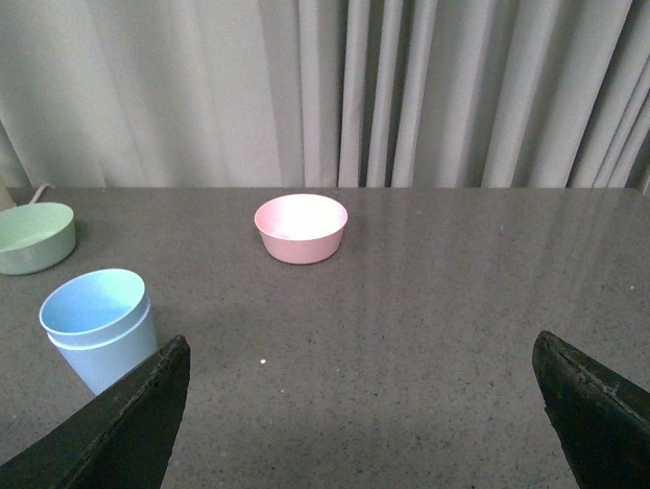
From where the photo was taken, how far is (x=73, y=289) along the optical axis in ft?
1.110

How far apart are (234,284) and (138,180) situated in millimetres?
357

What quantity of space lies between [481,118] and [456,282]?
321mm

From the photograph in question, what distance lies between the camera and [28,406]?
34.5 centimetres

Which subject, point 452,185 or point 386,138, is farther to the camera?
point 452,185

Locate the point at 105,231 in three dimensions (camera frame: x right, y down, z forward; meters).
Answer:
(-0.312, -0.018, 0.589)

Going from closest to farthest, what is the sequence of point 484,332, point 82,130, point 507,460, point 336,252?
point 507,460 < point 484,332 < point 336,252 < point 82,130

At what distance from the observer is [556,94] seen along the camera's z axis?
63.1cm

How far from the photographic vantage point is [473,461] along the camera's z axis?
30.4 cm

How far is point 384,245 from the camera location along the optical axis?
1.825 feet

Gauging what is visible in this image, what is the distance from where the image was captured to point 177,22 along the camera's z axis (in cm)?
57.6

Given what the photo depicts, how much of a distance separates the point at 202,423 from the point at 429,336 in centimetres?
22.4

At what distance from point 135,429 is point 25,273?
539 millimetres

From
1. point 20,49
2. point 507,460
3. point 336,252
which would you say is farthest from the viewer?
point 20,49

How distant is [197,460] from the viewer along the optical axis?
306 millimetres

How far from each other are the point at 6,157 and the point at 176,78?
34.5 centimetres

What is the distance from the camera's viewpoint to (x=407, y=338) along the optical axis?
16.16 inches

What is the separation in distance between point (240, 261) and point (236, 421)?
229 mm

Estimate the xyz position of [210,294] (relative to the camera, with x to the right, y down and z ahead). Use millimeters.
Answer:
(-130, 56, 470)

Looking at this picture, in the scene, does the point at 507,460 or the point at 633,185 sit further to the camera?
the point at 633,185

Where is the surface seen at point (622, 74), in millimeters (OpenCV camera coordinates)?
(416, -237, 579)

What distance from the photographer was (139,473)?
0.251ft
